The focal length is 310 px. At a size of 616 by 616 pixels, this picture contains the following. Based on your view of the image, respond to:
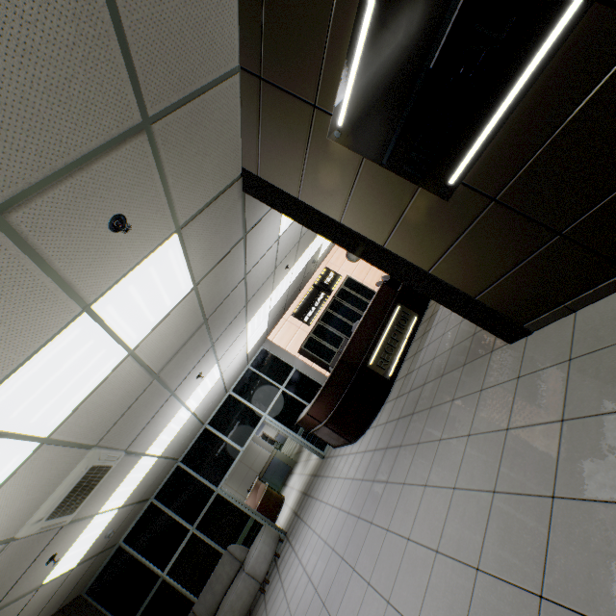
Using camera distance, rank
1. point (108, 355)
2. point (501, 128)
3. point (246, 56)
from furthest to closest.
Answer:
point (108, 355) → point (246, 56) → point (501, 128)

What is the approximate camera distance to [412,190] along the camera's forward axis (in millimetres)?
2469

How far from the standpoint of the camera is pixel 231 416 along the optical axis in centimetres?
872

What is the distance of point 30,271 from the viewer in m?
1.81

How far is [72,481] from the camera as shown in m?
3.52

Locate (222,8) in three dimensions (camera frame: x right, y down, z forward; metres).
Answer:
(-0.55, -1.95, 2.00)

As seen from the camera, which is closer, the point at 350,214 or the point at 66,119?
the point at 66,119

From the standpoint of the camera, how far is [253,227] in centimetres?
431

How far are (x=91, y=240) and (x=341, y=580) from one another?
4.40m

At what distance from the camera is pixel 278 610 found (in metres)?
5.05

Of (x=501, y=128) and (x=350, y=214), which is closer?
(x=501, y=128)

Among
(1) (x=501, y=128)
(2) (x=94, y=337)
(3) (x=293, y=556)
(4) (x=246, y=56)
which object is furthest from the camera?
(3) (x=293, y=556)

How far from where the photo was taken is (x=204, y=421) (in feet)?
27.0

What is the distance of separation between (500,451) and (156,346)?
3595 mm

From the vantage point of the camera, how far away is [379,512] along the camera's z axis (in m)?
3.71

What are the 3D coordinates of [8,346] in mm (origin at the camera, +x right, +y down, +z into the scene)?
(-1889, 240, 1940)

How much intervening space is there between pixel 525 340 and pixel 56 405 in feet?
14.0

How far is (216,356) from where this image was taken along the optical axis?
6062 mm

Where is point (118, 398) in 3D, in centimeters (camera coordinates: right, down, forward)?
(-217, 104, 354)

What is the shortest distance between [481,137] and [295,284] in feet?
24.8

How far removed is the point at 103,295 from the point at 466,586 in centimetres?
332

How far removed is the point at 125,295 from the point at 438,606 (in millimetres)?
3345

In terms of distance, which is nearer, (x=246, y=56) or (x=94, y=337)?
(x=246, y=56)
